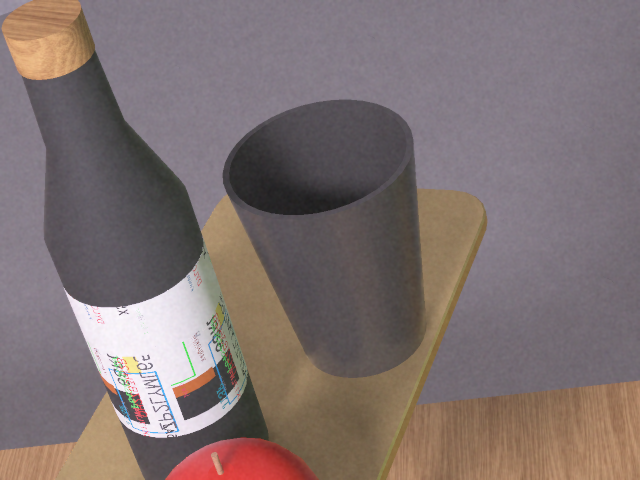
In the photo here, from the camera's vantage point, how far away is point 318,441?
71.1cm

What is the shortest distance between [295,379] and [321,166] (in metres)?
0.100

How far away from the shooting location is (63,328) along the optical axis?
2393mm

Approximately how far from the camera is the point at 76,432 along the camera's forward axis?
221.3cm

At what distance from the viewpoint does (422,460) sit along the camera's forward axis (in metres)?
1.090

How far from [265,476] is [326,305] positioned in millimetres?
111

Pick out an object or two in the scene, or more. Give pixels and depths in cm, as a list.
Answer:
- cup (343, 251): 67.7 cm

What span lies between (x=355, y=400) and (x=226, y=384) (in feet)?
0.253

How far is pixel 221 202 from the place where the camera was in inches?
34.03

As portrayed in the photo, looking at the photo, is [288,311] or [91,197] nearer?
[91,197]

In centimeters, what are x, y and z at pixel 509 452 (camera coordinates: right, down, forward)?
(12.8, 14.3, 107.8)

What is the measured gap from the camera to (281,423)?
72.5cm

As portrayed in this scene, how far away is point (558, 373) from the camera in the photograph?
210.2 centimetres

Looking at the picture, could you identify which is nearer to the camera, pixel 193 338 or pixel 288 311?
pixel 193 338

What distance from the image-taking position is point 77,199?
608 millimetres

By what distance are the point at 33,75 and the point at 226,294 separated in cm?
24.6

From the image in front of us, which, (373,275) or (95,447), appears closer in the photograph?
(373,275)

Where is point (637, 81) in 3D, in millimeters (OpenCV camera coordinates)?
(509, -254, 2562)
